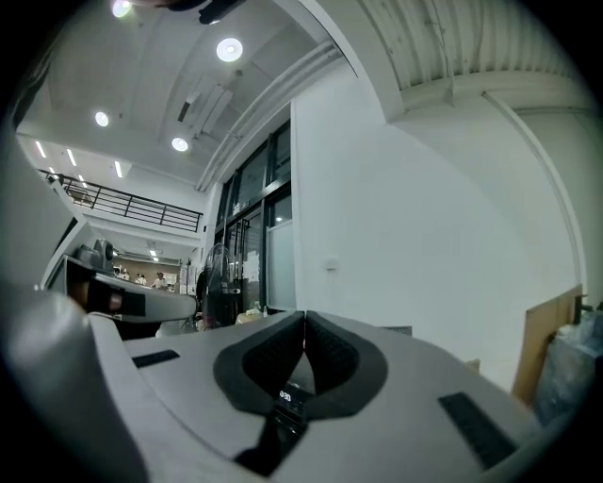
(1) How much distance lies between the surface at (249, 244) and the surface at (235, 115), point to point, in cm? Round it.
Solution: 365 cm.
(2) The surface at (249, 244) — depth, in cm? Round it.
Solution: 264 cm.
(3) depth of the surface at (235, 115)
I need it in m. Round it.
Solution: 2.92 m.
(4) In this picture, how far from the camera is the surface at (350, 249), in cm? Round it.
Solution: 104 cm.
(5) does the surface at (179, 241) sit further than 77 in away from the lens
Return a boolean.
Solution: True
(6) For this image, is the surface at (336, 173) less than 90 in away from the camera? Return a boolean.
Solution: True
